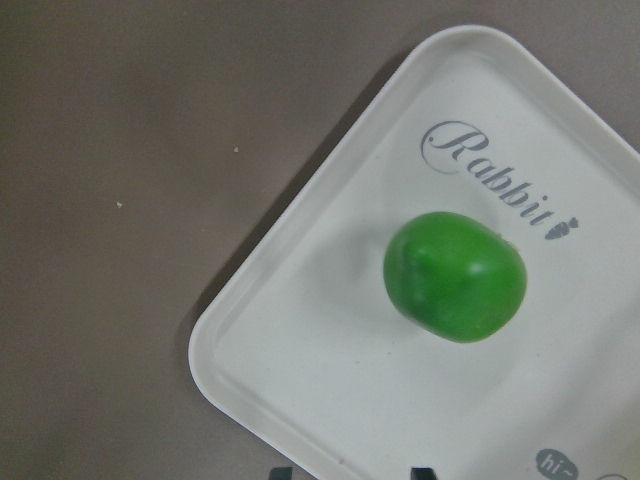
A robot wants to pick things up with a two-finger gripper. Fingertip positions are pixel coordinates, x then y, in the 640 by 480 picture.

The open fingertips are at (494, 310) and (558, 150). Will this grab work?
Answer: No

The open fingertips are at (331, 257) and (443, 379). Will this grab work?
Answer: No

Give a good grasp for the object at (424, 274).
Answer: [[390, 330], [505, 211]]

